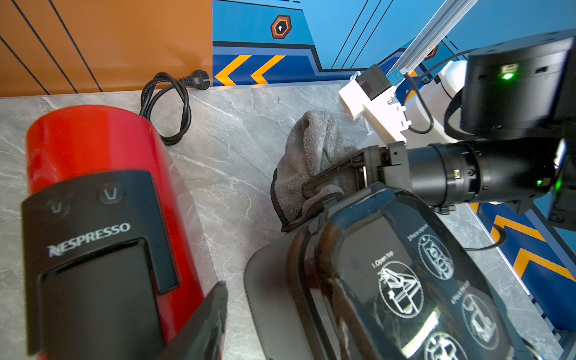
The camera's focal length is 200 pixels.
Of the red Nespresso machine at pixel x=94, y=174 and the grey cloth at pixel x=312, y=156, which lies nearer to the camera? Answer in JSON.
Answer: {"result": "red Nespresso machine"}
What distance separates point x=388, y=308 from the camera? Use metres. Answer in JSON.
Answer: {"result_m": 0.102}
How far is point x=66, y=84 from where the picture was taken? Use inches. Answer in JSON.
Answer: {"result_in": 13.3}
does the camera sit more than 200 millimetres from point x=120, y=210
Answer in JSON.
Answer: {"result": false}
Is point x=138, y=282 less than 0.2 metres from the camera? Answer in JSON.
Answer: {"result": true}
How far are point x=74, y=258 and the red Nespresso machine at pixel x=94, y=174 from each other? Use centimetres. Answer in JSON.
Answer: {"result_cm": 4.3}
